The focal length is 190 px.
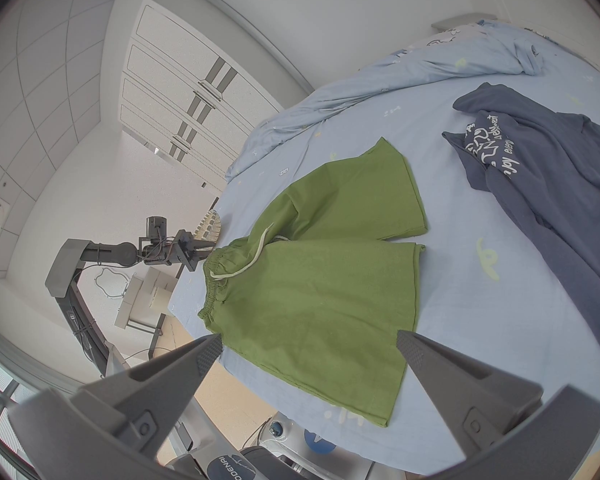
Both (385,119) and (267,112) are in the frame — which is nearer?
(385,119)

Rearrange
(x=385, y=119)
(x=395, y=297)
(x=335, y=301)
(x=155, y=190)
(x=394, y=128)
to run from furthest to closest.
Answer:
(x=155, y=190) > (x=385, y=119) > (x=394, y=128) > (x=335, y=301) > (x=395, y=297)

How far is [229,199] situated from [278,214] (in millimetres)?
757

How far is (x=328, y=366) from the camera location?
204mm

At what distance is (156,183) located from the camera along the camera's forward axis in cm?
290.6

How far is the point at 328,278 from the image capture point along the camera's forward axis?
0.280 meters

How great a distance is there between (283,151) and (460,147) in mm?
749

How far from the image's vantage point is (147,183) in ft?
9.124

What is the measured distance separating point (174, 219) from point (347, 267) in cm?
386.3

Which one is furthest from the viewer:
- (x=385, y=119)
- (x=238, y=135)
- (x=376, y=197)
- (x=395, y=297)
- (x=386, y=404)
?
(x=238, y=135)

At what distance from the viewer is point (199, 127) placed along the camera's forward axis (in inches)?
59.29

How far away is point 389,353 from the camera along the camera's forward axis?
0.565ft

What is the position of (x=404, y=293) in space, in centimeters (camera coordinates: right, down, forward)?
(12.2, 6.2, 19.4)

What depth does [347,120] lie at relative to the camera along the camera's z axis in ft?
1.796

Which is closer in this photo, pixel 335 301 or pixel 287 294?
pixel 335 301

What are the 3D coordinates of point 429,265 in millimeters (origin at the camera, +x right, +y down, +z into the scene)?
(156, 31, 197)

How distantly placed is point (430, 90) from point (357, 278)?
0.527m

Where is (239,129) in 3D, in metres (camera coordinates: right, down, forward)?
(-0.534, -0.969, 1.465)

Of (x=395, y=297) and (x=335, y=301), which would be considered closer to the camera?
(x=395, y=297)

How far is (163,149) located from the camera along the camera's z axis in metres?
1.843

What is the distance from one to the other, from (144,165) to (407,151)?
4.085 m

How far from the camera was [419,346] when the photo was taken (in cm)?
6.6

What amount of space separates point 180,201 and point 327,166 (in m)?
3.786
